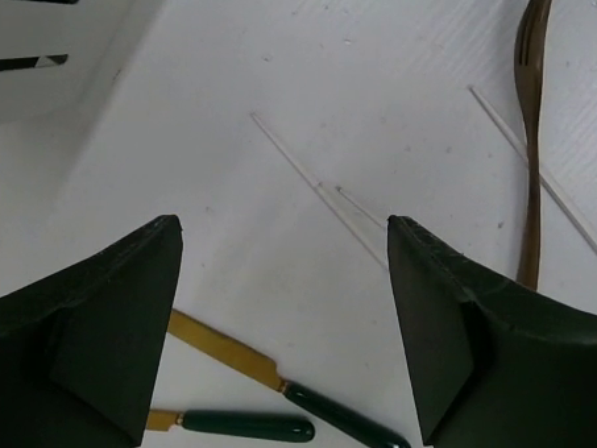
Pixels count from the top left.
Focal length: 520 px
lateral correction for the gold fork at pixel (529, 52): Right.
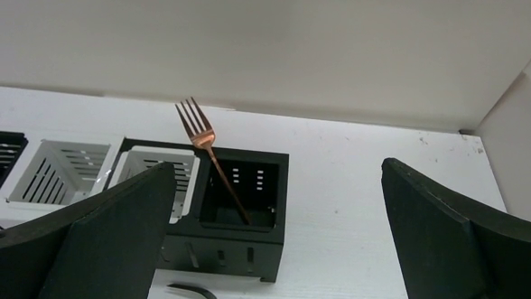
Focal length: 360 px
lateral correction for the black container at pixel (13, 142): Left.
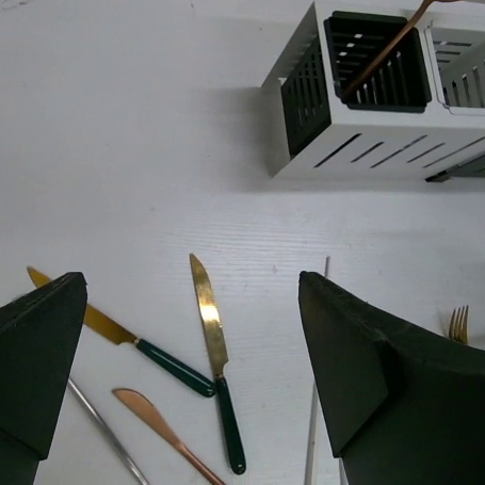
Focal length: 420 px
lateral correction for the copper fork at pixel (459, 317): Right.
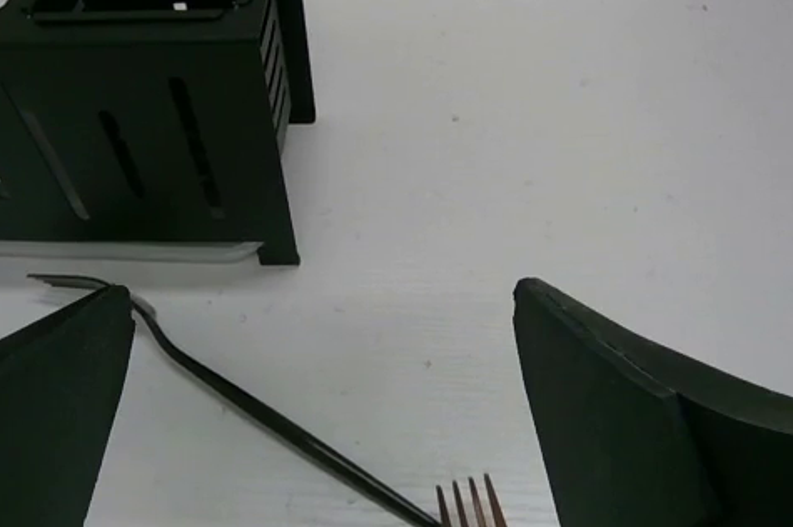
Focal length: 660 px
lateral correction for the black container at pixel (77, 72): Left.
